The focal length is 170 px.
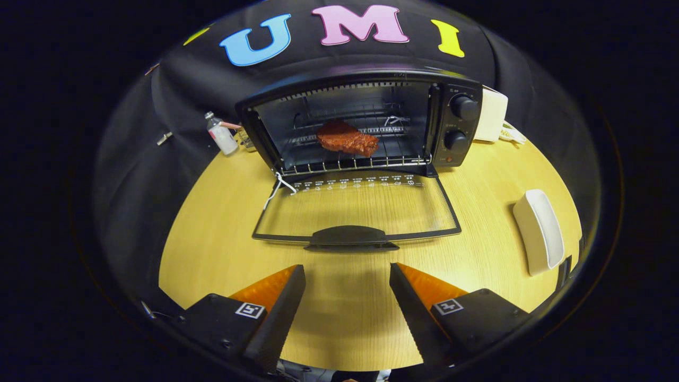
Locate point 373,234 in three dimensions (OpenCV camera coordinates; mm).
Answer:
(31, 44, 181)

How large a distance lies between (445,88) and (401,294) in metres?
0.24

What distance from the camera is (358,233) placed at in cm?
18.5

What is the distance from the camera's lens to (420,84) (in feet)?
0.46

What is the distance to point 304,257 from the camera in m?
0.22

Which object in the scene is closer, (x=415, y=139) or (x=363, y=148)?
(x=363, y=148)

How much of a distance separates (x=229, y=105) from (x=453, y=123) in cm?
80.3

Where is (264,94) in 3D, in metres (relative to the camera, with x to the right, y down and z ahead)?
(-0.099, -0.148, 0.161)

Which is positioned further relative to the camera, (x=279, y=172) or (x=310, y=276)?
(x=279, y=172)

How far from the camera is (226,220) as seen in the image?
30.4cm

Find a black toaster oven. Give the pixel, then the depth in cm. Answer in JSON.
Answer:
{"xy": [456, 125], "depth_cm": 18.0}

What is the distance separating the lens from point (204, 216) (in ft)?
1.12

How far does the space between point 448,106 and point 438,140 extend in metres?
0.06

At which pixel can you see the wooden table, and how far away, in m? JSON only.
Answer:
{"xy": [212, 249], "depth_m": 0.268}

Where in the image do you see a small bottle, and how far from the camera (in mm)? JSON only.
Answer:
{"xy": [221, 136], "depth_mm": 389}

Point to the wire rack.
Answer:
[356,163]

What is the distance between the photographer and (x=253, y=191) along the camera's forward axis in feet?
1.10

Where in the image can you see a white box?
(491, 113)

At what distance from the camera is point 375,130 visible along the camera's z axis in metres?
0.31

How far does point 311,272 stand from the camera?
205mm

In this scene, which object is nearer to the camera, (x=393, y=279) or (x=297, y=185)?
(x=393, y=279)

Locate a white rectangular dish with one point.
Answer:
(538, 231)

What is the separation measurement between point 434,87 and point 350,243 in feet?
0.75
